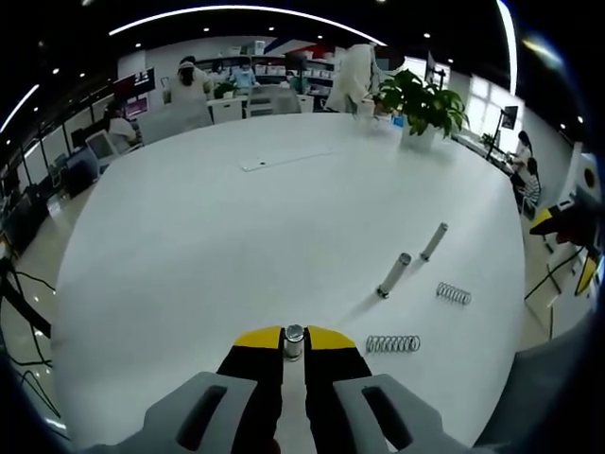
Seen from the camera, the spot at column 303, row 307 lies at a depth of 0.185 m.
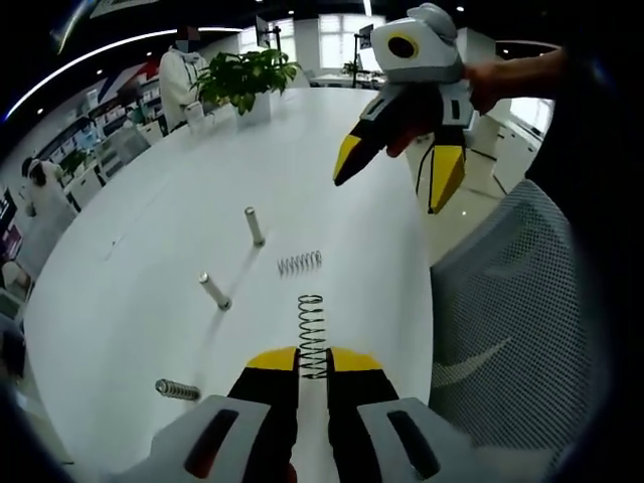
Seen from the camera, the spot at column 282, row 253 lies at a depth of 0.272 m.
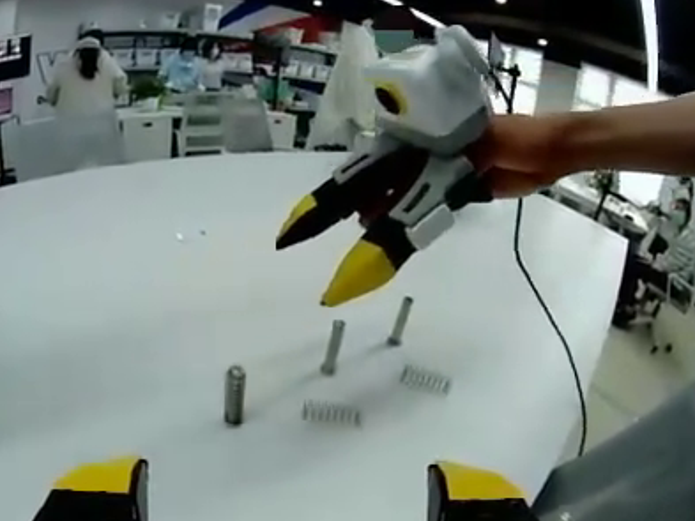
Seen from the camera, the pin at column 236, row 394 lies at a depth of 0.258 m.
